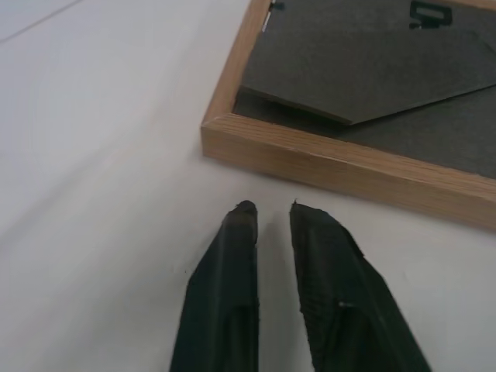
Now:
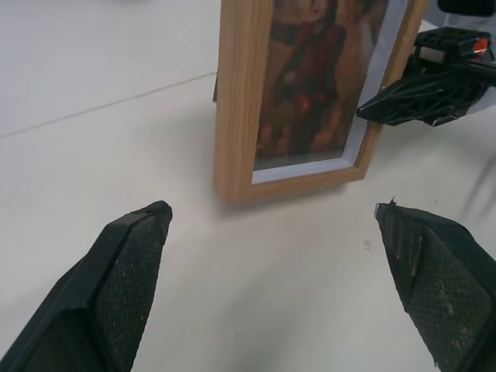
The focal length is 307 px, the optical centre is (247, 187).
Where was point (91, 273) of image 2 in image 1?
on the gripper
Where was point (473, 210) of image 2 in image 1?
out of view
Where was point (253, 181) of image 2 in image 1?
moved
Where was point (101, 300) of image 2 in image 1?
on the gripper
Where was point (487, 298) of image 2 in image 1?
on the gripper
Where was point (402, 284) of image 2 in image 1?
on the gripper
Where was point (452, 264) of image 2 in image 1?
on the gripper
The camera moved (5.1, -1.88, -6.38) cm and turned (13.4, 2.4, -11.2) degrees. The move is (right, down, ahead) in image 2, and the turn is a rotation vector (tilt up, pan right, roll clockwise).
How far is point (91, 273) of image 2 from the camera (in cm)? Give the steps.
Same point in image 1: it moves with the camera, so can't triangulate
Depth ≈ 6.2 cm
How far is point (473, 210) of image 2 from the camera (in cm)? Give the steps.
Same point in image 1: out of view, so can't triangulate
Depth ≈ 25.7 cm
